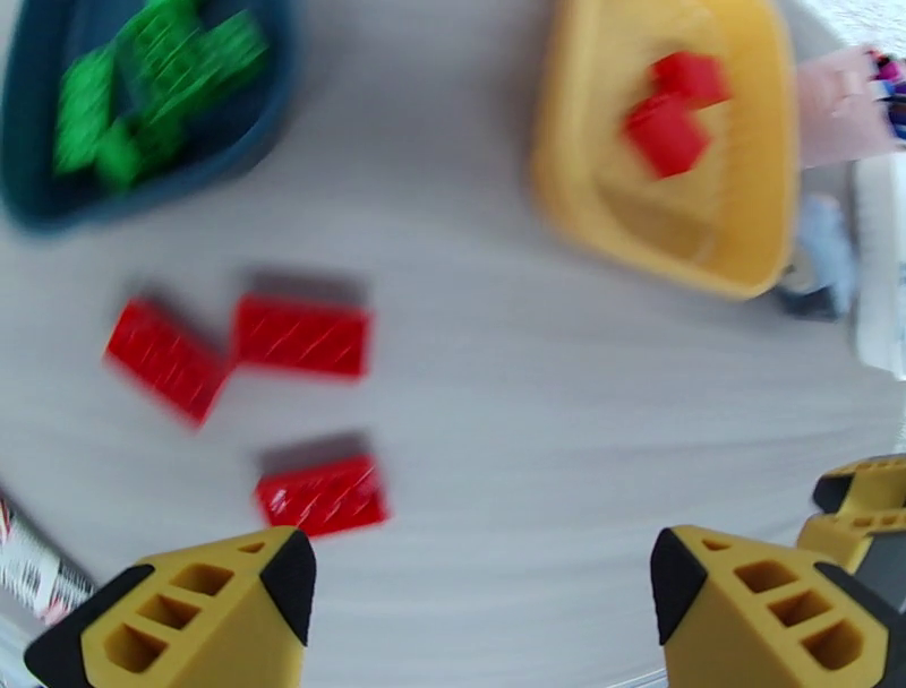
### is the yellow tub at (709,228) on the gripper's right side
yes

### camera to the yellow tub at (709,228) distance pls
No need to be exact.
28 cm

